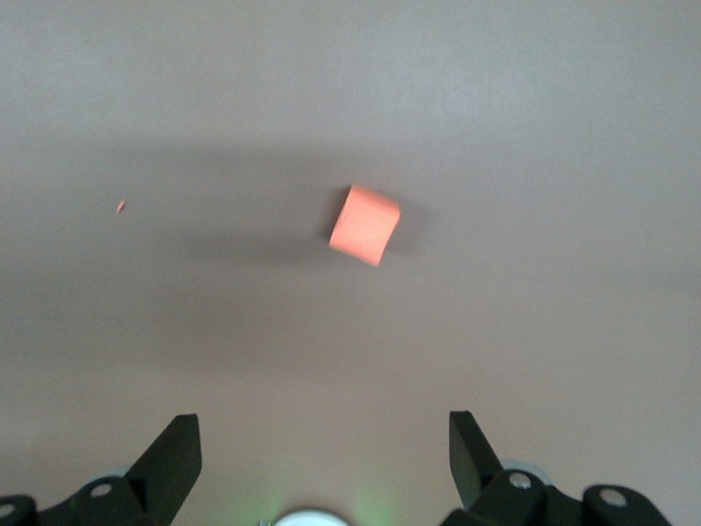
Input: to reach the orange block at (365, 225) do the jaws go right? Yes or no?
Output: Yes.
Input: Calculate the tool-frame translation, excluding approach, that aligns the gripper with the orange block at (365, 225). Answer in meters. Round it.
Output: Right by 0.03 meters, up by 0.07 meters.
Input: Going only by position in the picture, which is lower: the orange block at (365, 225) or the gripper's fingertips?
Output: The gripper's fingertips.
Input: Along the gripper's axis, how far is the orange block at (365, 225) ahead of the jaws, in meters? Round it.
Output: 0.32 meters.
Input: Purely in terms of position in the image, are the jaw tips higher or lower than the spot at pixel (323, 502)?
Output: Higher.
